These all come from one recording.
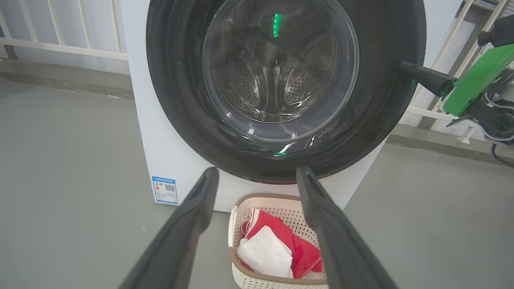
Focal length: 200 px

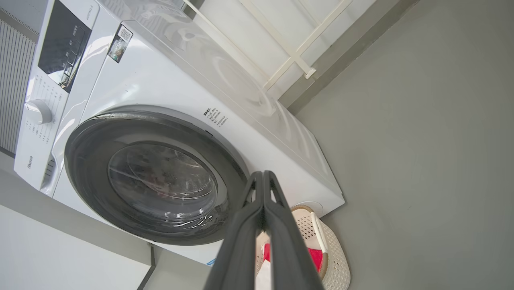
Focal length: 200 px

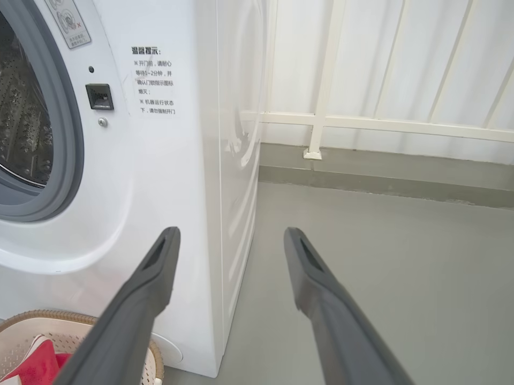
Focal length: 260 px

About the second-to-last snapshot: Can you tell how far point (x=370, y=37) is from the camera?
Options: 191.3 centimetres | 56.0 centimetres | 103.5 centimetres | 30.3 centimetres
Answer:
103.5 centimetres
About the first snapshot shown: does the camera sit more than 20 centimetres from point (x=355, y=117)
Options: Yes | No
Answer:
Yes
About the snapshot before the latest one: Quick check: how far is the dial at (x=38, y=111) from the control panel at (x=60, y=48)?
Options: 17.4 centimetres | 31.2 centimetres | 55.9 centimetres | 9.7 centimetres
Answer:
17.4 centimetres
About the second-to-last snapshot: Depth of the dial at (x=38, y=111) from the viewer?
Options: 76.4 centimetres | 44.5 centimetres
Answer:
44.5 centimetres
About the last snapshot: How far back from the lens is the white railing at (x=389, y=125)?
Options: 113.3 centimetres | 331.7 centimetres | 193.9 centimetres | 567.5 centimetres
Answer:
113.3 centimetres
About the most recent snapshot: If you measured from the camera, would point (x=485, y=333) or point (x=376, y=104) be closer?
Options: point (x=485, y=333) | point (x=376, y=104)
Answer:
point (x=485, y=333)
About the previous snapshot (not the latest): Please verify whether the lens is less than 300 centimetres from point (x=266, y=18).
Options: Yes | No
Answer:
Yes
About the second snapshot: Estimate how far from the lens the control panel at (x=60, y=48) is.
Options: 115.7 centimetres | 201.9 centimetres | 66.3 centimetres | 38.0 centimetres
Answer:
38.0 centimetres
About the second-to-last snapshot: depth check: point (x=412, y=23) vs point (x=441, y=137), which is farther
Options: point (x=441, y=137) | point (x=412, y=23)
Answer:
point (x=412, y=23)
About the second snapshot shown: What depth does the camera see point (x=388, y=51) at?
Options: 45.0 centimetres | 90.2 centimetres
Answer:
90.2 centimetres
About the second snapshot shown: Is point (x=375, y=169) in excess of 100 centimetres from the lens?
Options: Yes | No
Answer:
No
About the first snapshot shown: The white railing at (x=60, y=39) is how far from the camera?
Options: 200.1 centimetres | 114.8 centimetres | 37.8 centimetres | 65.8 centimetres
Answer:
114.8 centimetres
